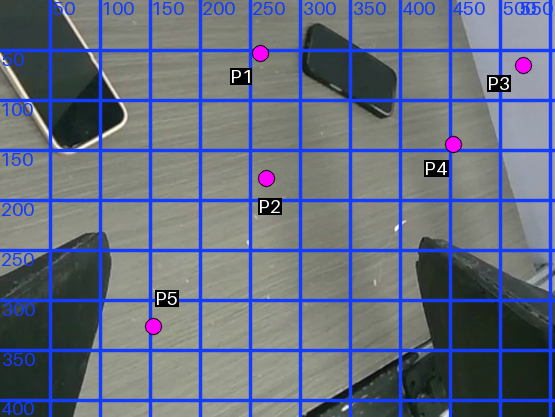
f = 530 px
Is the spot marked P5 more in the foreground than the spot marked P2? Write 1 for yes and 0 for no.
1
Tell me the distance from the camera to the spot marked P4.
0.803 m
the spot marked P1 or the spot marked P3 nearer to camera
The spot marked P1
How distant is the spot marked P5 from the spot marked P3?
0.705 m
